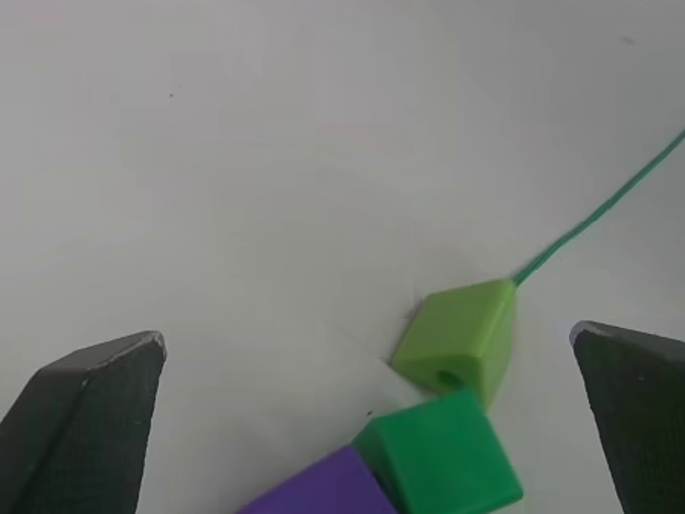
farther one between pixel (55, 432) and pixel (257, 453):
Pixel (257, 453)
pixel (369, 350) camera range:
18.7 centimetres
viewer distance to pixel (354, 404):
17.4 centimetres
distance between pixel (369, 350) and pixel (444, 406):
3.6 centimetres
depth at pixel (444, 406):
15.8 centimetres
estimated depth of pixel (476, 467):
14.8 centimetres
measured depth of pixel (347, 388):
17.7 centimetres
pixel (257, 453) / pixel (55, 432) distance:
10.1 centimetres
